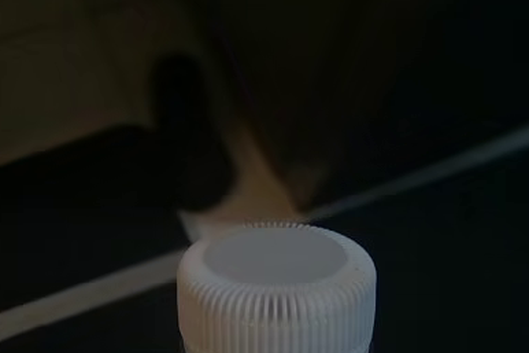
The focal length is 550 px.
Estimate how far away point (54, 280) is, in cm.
58.0
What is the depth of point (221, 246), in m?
0.084
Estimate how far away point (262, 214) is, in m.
0.611
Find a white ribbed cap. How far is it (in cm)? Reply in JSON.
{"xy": [277, 298], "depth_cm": 7.0}
